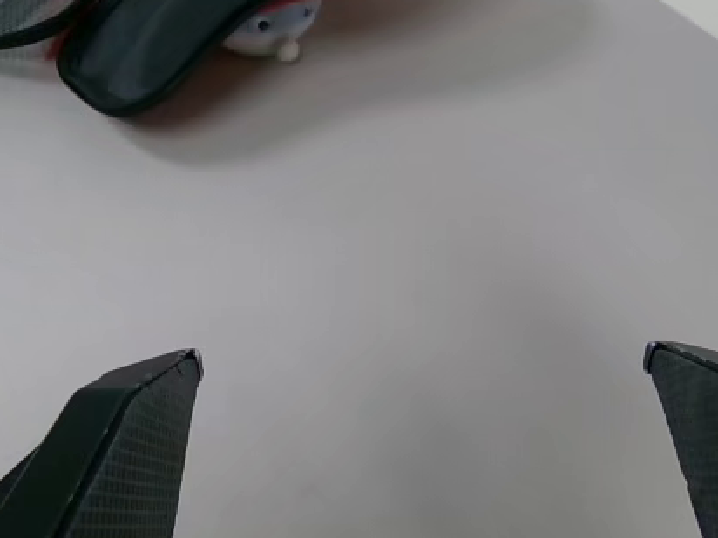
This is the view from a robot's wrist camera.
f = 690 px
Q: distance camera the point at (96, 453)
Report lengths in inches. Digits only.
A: 2.7
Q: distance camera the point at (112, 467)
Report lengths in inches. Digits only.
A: 2.7
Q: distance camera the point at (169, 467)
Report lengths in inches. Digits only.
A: 3.5
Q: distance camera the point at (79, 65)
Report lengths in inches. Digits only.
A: 15.3
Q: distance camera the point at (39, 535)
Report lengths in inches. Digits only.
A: 2.3
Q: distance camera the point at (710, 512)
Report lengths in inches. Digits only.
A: 3.4
